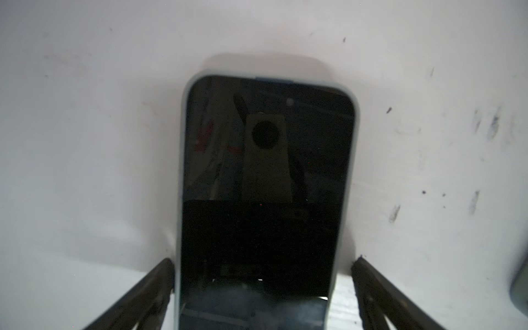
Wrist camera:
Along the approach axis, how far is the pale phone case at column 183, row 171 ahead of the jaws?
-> 10 millimetres
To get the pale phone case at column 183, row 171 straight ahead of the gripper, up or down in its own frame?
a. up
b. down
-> a
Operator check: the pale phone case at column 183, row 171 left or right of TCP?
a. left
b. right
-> a
